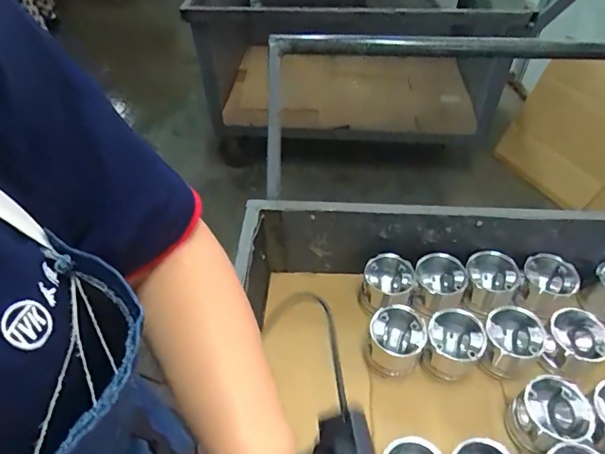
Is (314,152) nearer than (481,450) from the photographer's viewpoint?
No

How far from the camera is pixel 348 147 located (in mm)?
1691

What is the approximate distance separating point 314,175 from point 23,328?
1.573 metres

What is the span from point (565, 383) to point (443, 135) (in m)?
1.173

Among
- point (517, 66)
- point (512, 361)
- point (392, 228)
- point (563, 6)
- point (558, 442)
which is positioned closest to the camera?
point (558, 442)

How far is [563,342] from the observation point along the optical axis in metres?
0.704

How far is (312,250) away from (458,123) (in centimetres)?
108.4

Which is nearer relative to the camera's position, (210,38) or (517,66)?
(210,38)

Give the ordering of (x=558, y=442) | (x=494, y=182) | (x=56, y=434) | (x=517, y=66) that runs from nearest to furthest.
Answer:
(x=56, y=434)
(x=558, y=442)
(x=494, y=182)
(x=517, y=66)

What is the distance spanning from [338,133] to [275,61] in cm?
88.3

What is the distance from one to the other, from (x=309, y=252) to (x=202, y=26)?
1046 mm

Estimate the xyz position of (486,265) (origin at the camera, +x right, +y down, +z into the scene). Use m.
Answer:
(0.349, 0.074, 0.832)

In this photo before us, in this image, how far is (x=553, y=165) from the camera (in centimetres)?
153.8

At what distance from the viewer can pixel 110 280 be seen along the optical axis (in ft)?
0.666

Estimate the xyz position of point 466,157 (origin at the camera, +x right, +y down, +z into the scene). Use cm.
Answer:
(63.5, -27.0, 170.7)

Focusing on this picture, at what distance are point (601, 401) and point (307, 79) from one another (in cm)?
161.9

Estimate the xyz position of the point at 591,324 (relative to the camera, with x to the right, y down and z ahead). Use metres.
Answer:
(0.479, 0.161, 0.728)

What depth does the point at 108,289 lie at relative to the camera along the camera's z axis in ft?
0.681

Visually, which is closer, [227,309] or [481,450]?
[227,309]

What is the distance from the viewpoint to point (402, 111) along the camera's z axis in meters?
1.824

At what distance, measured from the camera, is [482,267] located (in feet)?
2.752

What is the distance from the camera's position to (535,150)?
155.4cm

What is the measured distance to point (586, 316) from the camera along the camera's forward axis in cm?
73.2
